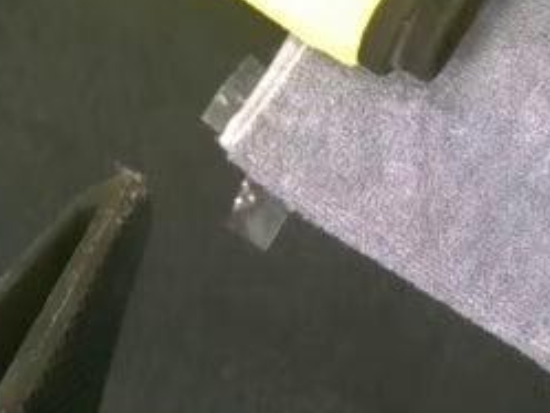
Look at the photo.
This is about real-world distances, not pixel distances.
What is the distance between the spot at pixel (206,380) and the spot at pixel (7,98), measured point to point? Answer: Approximately 12.6 cm
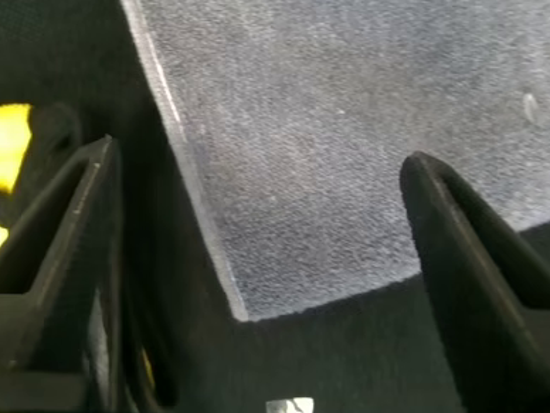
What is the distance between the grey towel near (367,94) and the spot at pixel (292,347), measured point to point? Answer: Approximately 10.7 cm
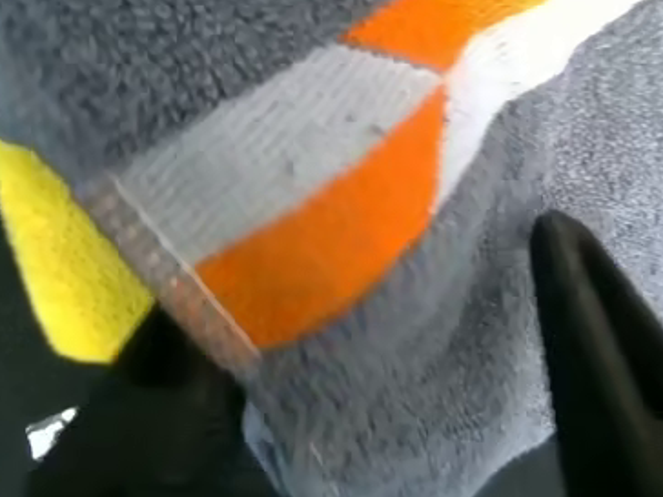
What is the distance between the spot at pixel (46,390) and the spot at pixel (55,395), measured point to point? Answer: Approximately 0.3 cm
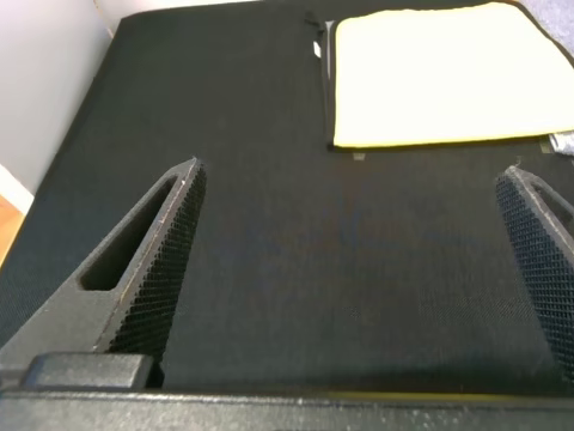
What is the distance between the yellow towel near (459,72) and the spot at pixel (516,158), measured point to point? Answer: Approximately 14.4 cm
